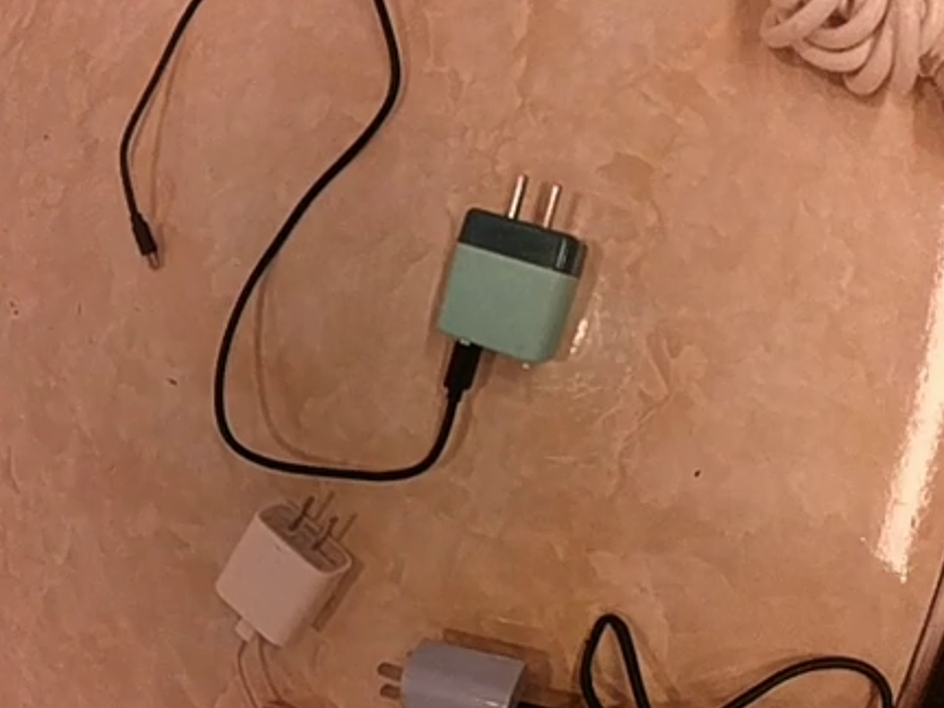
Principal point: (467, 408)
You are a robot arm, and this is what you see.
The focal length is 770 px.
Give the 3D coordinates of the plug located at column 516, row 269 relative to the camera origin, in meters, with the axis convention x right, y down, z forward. (0.016, -0.045, 0.251)
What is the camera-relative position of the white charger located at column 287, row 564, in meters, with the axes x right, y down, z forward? (-0.071, 0.061, 0.293)
